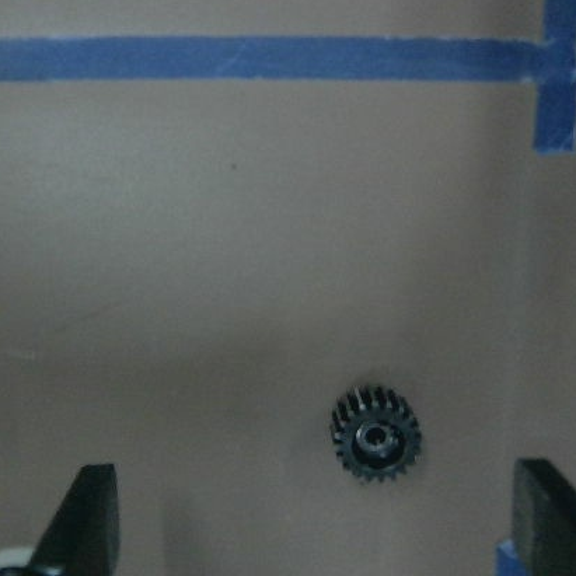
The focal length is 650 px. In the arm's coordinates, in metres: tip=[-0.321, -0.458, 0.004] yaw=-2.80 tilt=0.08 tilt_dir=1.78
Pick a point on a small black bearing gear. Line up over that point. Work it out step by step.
Small black bearing gear: pixel (376, 435)
Spot straight below the gripper: (307, 453)
Gap right in the image ≈ 0.017 m
Gap up in the image ≈ 0.008 m
Image right, in the arm's axes = (cos(yaw), sin(yaw)) = (cos(-2.80), sin(-2.80)) = (-0.942, -0.335)
Image up, in the arm's axes = (-sin(yaw), cos(yaw)) = (0.335, -0.942)
Move = gap right × image right + gap up × image up = 0.017 × (-0.942, -0.335) + 0.008 × (0.335, -0.942) = (-0.013, -0.013) m
New position = tip + move = (-0.321, -0.458) + (-0.013, -0.013) = (-0.334, -0.471) m
Length of the move = √((-0.013)² + (-0.013)²) = 0.018 m
Lined up before moving (within 0.02 m)? 0.018 < 0.02, so yes
